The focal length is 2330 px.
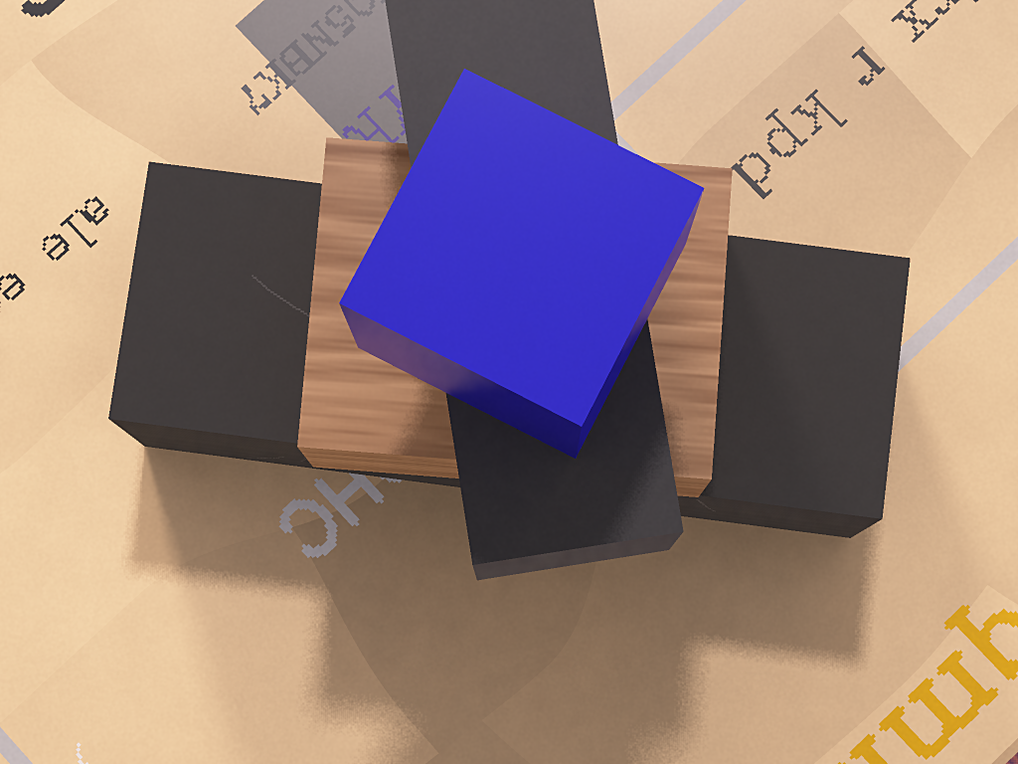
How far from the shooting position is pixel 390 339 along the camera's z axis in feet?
0.97

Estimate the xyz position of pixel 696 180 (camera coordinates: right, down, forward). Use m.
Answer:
(0.029, -0.031, 0.355)

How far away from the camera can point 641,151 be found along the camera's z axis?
1.383 feet

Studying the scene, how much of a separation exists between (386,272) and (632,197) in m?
0.03

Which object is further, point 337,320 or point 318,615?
point 318,615

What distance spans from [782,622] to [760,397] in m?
0.05

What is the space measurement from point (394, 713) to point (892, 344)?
4.26 inches

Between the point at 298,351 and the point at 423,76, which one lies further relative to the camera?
the point at 298,351

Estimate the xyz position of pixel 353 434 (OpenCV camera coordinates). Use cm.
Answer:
(-2.3, 0.8, 35.0)

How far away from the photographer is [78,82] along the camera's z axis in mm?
424

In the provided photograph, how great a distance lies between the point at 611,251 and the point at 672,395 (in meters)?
0.07

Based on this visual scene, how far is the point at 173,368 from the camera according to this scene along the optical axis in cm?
37.9

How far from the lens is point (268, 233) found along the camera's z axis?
38.2cm

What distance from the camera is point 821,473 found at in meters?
0.38

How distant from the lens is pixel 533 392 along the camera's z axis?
0.28 m

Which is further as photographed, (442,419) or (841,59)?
(841,59)

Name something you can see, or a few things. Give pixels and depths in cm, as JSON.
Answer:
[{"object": "block", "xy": [519, 263], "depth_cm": 28.7}]

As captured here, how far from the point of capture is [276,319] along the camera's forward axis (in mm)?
380
